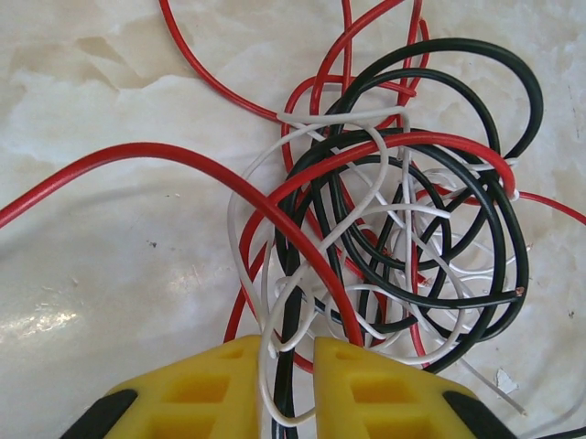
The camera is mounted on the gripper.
distance from camera to pixel column 200, row 188 - 0.130 m
distance from camera to pixel column 352, row 48 - 0.170 m
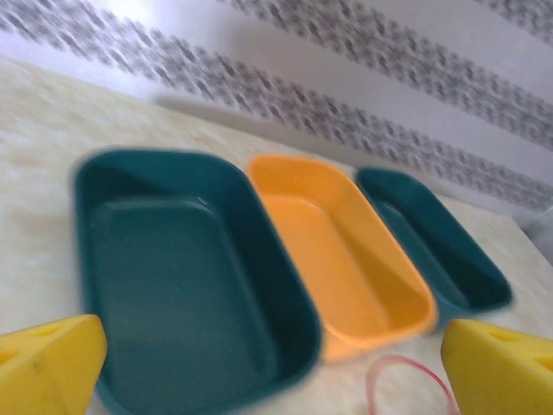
distance from camera to pixel column 300, row 79 - 0.516 m
distance from camera to pixel column 28, row 103 - 0.404 m
